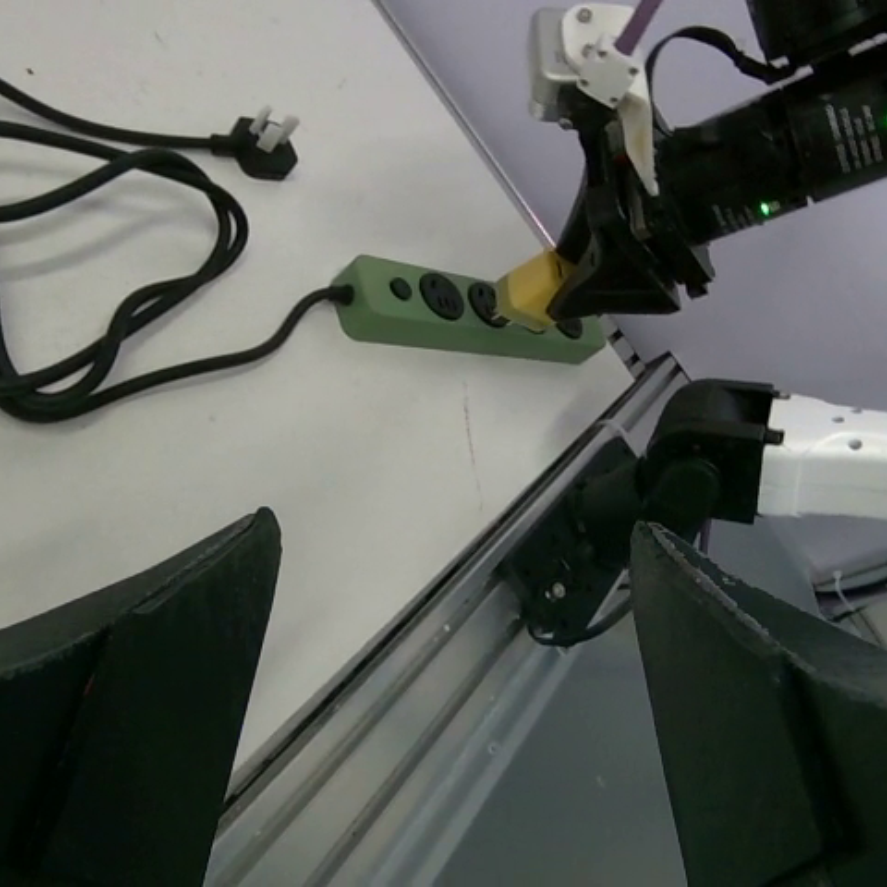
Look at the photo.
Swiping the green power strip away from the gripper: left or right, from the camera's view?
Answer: Left
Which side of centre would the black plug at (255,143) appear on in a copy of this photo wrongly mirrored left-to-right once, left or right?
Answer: Right
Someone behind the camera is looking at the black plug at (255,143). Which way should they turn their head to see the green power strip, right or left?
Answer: Right
